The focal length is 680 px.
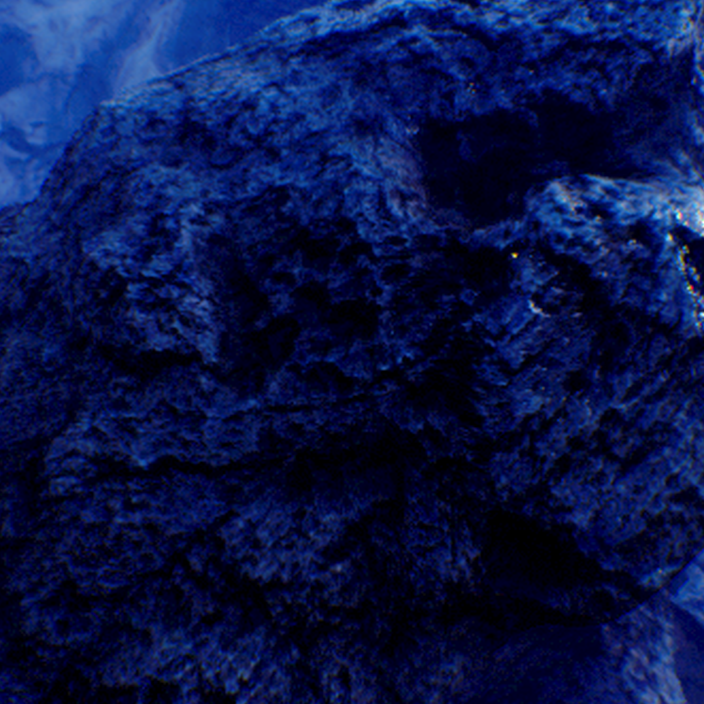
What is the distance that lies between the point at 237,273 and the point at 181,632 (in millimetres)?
1046

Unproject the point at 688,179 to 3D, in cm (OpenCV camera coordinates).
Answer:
(109, -56, 218)

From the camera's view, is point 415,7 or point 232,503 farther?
point 415,7

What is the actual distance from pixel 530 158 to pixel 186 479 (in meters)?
1.52

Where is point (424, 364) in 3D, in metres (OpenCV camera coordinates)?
(0.20, 0.03, 1.89)

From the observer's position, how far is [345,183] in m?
2.15

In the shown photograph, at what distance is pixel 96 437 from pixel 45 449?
18cm

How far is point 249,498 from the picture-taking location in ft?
6.48

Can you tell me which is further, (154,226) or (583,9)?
(583,9)

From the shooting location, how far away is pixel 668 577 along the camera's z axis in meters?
1.97

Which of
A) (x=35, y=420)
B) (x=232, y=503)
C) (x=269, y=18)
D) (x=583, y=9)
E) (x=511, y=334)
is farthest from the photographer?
(x=269, y=18)

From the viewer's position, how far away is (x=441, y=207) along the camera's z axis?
2339 millimetres

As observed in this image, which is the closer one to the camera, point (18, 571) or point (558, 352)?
point (558, 352)

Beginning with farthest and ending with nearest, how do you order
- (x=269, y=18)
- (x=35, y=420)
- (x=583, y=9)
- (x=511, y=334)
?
(x=269, y=18), (x=583, y=9), (x=35, y=420), (x=511, y=334)

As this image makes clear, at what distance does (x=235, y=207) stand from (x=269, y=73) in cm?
64

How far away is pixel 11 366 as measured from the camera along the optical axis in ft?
7.32

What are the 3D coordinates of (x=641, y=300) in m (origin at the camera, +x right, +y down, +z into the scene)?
(0.81, -0.15, 1.89)

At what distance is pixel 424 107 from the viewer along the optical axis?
7.74ft

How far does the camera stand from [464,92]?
234 centimetres

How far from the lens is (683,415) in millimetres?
1926

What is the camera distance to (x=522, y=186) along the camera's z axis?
2.19 metres

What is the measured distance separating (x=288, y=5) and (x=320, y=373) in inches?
232

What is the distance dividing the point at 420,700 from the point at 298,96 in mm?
1979
